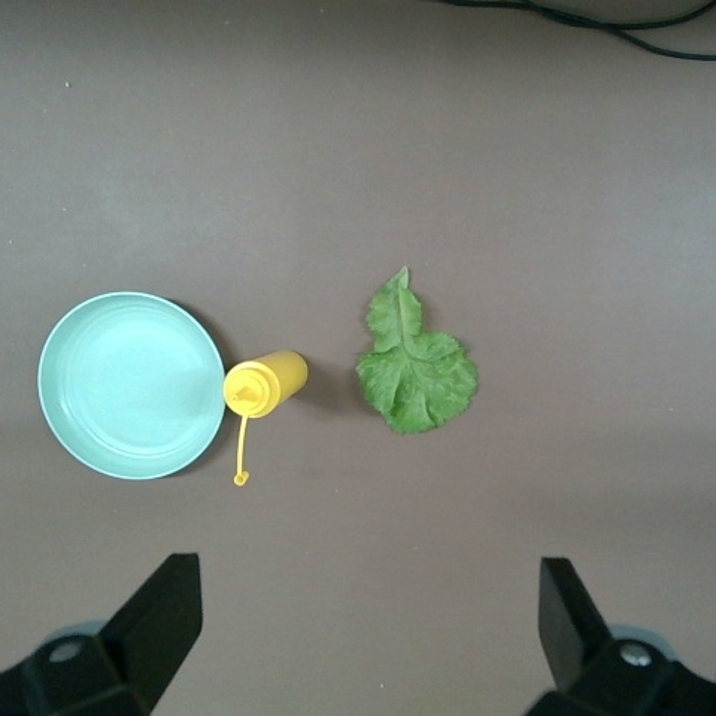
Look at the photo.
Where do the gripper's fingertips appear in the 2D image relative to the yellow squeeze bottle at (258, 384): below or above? In the 2D image, the gripper's fingertips are below the yellow squeeze bottle at (258, 384).
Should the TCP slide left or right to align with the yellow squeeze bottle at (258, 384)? Confirmed: left.
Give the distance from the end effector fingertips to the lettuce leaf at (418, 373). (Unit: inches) Close to 17.4 inches.
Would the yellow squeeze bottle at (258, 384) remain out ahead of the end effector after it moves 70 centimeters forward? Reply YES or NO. NO
